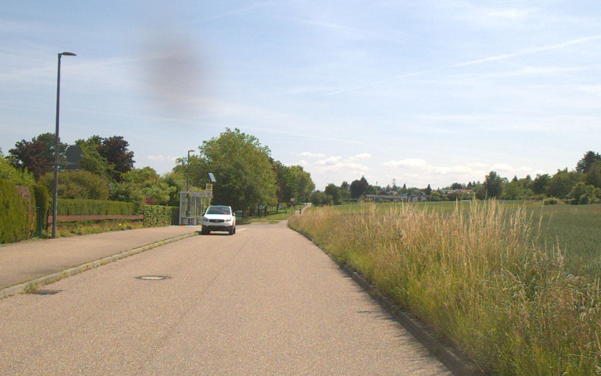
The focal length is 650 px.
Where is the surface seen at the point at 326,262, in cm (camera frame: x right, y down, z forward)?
(75, 199, 1842)

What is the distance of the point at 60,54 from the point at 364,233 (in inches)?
521

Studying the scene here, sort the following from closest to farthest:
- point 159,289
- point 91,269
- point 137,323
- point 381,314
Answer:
point 137,323, point 381,314, point 159,289, point 91,269

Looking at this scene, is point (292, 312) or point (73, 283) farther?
point (73, 283)

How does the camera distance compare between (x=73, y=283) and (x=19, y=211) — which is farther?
(x=19, y=211)

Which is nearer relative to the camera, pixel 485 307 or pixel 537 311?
pixel 537 311

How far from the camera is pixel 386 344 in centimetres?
736

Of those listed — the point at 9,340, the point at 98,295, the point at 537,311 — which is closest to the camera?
the point at 537,311

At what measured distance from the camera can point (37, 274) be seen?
12.7m

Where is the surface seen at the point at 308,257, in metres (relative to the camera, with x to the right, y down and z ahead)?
(0.24, 2.05, 20.25)

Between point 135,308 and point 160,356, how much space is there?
3.24m

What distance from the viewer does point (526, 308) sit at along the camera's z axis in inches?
213

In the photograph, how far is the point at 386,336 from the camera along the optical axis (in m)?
7.91

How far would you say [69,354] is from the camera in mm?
6675

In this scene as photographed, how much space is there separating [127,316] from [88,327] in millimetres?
790

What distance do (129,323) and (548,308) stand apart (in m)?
5.65

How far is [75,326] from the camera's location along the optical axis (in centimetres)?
817

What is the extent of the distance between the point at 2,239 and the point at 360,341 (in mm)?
14542

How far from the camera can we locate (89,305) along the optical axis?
9931 millimetres

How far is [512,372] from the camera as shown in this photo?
5.17 m

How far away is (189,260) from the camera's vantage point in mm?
18391

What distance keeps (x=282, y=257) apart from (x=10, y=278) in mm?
9238

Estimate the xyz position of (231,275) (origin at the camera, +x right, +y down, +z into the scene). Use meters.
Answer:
(-1.53, 1.85, 14.44)
